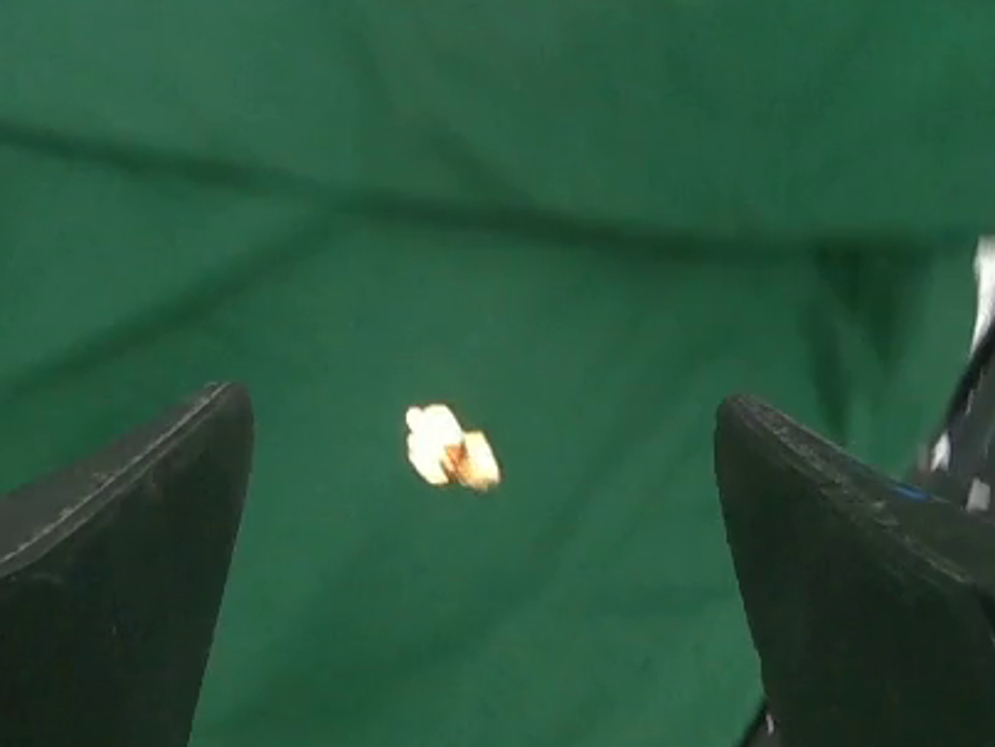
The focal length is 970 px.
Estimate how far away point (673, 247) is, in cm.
33.3
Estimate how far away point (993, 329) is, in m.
0.386
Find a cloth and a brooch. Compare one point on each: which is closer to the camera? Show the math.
Cloth: at (656, 65), depth ≈ 28.1 cm
Brooch: at (451, 447), depth ≈ 31.3 cm
Depths: 28.1 < 31.3
Answer: cloth
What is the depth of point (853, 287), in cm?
34.0
